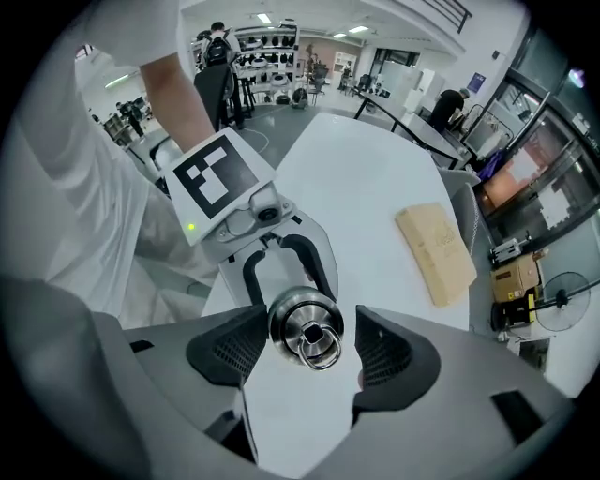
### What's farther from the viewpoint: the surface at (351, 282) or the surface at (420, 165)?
the surface at (420, 165)

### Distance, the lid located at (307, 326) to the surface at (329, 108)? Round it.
141 inches

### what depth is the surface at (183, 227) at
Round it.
4 inches

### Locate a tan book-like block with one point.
(437, 250)

